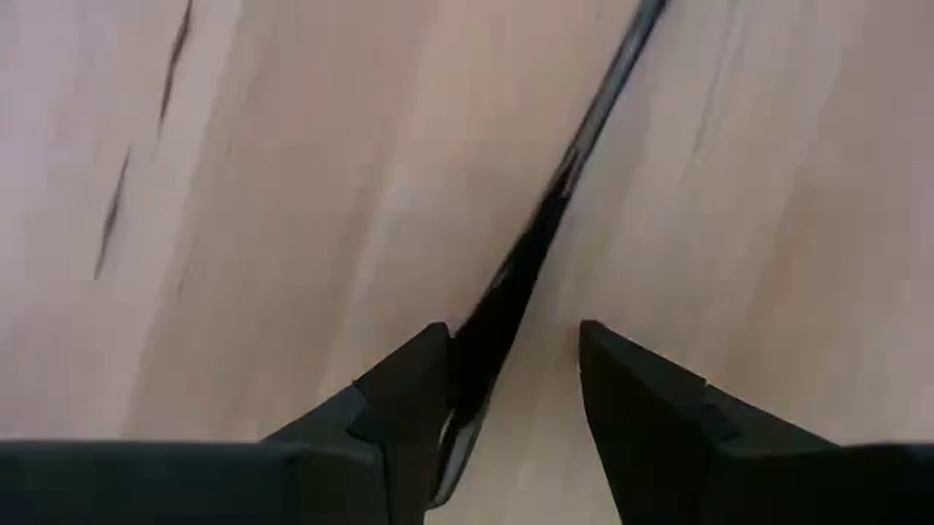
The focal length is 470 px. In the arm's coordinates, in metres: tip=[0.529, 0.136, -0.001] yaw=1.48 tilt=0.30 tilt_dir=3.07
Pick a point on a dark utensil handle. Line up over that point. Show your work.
Dark utensil handle: pixel (510, 292)
Where the gripper would land: (514, 349)
Error right in the picture ≈ -0.002 m
Error up in the picture ≈ 0.015 m
Picture right, in the arm's axes = (cos(yaw), sin(yaw)) = (cos(1.48), sin(1.48)) = (0.091, 0.996)
Picture up, in the arm's axes = (-sin(yaw), cos(yaw)) = (-0.996, 0.091)
Move = error right · picture right + error up · picture up = -0.002 · (0.091, 0.996) + 0.015 · (-0.996, 0.091) = (-0.015, -0.001) m
New position = tip + move = (0.529, 0.136) + (-0.015, -0.001) = (0.514, 0.135) m
Distance to move = √((-0.015)² + (-0.001)²) = 0.015 m
Lined up before the move (within 0.02 m)? 0.015 < 0.02, so yes
